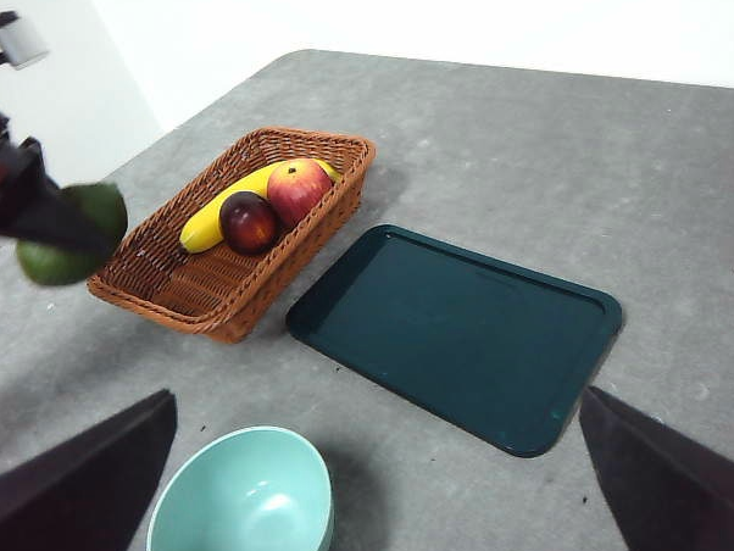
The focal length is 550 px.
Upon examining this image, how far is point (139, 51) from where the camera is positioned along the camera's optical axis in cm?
126.7

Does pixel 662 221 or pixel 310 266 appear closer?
pixel 662 221

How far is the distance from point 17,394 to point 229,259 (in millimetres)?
243

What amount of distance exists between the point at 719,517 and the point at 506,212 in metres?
0.52

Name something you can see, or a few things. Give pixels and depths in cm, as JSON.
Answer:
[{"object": "avocado", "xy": [57, 262], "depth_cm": 40.9}, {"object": "basket", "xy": [162, 282], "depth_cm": 60.8}, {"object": "dark tray", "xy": [460, 337], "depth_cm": 47.2}, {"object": "dark maroon fruit", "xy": [249, 222], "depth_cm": 57.2}, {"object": "banana", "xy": [203, 229], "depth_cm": 60.3}, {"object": "red-orange apple", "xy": [293, 188], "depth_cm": 58.1}]

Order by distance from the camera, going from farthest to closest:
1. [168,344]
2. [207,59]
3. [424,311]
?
[207,59] → [168,344] → [424,311]

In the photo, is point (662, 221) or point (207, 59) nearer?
point (662, 221)

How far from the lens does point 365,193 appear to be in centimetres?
65.9

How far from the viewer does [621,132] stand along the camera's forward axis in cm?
63.0

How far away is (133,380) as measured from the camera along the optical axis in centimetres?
52.7

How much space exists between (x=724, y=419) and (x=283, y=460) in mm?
306

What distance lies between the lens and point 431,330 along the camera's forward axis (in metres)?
0.48

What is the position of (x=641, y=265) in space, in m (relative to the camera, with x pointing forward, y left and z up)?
(0.486, -0.244, 0.009)

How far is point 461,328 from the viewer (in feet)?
1.57

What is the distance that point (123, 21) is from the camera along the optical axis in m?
1.23

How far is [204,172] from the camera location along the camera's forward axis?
0.65 meters

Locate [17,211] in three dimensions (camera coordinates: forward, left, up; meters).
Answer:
(0.371, 0.232, 0.043)

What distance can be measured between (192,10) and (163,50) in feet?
0.53
